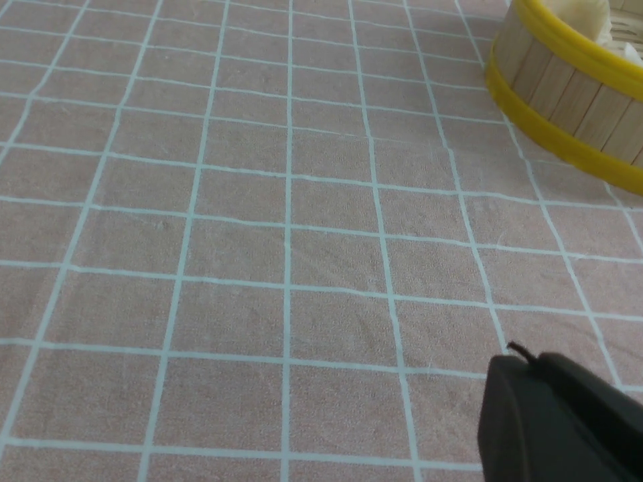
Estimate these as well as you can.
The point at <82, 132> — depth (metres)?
0.320 metres

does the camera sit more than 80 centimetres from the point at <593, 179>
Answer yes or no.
no

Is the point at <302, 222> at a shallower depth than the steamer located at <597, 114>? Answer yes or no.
yes

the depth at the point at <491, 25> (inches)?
19.8 inches

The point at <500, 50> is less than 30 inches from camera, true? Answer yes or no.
yes

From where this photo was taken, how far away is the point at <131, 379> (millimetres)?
222 millimetres

